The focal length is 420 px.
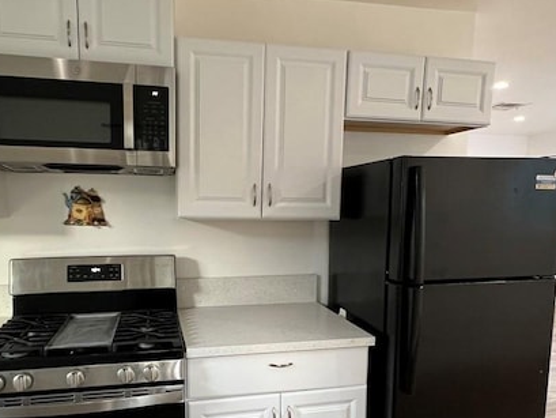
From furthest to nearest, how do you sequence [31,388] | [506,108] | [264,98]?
[506,108] → [264,98] → [31,388]

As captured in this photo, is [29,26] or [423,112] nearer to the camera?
[29,26]

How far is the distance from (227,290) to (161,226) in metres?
0.49

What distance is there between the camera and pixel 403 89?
2.15 m

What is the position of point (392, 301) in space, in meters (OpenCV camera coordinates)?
(0.45, 0.38, 1.72)

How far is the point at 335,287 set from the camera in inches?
89.8

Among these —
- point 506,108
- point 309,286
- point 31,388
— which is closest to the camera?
point 31,388

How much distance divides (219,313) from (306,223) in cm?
70

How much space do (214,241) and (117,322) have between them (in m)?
0.66

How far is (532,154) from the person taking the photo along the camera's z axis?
682 cm

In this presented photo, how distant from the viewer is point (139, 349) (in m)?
1.49

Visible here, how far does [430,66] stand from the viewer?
2.18 metres

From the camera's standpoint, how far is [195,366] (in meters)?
1.59

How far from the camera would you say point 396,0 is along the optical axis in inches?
94.9

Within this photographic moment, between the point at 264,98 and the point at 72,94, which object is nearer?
the point at 72,94

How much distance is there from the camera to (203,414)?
1.60 m

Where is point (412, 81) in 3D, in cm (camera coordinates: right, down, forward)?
(63, -59, 216)

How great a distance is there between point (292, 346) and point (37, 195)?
142 centimetres

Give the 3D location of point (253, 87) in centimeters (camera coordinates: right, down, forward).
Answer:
(-12, -53, 194)

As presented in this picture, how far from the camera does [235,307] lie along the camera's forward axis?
2.21m

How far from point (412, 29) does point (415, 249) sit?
4.67 feet

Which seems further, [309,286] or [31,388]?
[309,286]

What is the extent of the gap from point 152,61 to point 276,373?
1.38 metres
